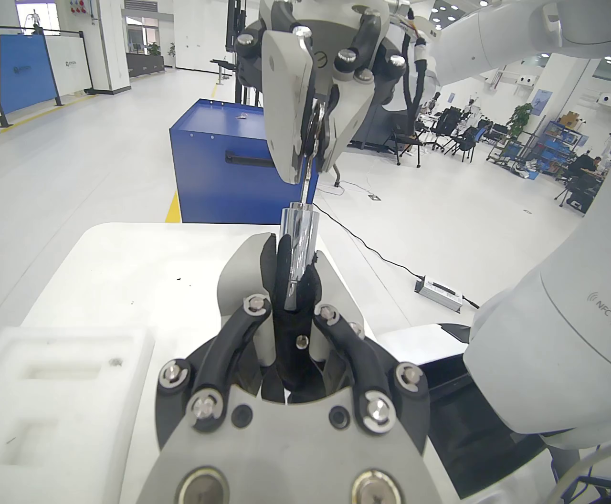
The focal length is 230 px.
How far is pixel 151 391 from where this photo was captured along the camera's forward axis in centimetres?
30.3

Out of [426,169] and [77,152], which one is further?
[426,169]

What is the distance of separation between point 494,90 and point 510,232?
5.17 metres

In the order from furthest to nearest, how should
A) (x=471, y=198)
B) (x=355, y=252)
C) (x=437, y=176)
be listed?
(x=437, y=176) → (x=471, y=198) → (x=355, y=252)

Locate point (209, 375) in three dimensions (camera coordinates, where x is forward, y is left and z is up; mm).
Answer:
(65, 24, -34)

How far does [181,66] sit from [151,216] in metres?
6.71

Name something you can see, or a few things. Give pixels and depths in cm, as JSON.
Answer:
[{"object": "key", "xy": [311, 139], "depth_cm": 9.8}, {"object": "lock", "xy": [300, 243], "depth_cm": 11.9}, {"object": "blue cabinet", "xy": [224, 162], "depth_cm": 61.1}]

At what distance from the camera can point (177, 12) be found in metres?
5.02

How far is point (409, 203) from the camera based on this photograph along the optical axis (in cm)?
268.0

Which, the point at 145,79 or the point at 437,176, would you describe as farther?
the point at 145,79

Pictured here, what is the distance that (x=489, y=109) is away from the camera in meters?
5.30

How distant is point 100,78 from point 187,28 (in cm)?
269.4

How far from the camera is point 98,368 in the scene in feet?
0.93

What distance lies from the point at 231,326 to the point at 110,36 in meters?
6.61

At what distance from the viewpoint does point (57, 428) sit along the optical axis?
0.22 meters

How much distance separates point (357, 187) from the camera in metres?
2.78

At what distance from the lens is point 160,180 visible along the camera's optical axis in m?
2.03

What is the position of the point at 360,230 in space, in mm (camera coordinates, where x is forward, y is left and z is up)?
(2024, -605, 226)
